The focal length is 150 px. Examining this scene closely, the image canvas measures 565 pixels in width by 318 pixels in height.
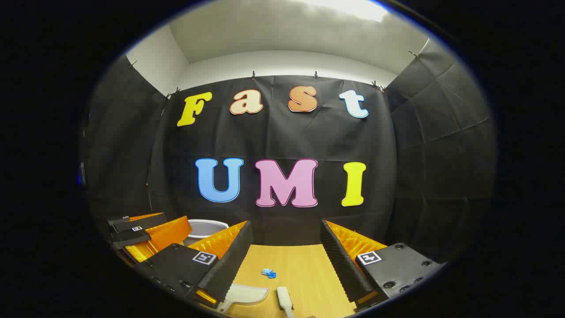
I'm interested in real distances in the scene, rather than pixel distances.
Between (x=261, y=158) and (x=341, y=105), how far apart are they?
0.630 meters

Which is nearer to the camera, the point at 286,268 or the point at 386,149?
the point at 286,268

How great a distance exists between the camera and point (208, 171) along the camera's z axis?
718 mm

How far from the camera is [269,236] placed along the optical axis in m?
0.692

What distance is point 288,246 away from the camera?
68.8 cm

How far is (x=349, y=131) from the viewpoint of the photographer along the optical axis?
759 mm

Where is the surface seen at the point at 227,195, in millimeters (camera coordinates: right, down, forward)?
(-307, 204, 709)

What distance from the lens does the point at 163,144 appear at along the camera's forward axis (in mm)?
716

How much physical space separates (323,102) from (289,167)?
50.7cm

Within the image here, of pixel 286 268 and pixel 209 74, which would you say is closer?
pixel 286 268

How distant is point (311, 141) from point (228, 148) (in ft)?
1.502

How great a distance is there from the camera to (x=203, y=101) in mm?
760

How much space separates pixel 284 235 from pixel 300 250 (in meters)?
0.138

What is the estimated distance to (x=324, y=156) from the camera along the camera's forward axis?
736mm

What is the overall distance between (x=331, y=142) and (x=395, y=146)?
1.765ft

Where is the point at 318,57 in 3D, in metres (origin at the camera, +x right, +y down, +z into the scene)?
(0.309, -1.048, 0.881)

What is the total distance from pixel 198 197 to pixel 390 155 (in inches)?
49.58

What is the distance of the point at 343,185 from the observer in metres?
0.722

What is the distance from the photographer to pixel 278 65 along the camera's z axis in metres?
0.843

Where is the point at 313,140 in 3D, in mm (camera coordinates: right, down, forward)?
(164, -138, 746)
